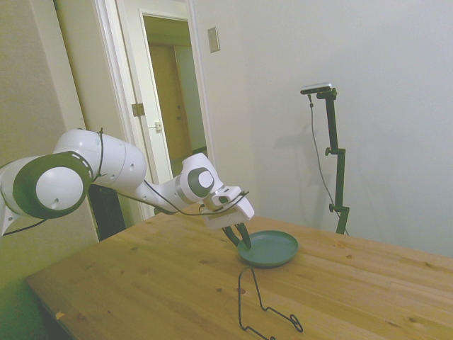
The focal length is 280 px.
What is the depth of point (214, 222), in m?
0.92
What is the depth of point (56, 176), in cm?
42.8
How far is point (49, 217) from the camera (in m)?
0.43
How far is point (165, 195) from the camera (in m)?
0.80
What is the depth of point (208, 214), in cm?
92.5
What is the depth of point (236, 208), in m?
0.84
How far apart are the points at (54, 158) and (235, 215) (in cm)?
53.4
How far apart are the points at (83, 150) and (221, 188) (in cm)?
43.9
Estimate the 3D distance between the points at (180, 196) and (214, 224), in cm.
20.6
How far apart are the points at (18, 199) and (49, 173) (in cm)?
5.8
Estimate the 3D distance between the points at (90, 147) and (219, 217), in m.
0.48
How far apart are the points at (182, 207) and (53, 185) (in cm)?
41.9
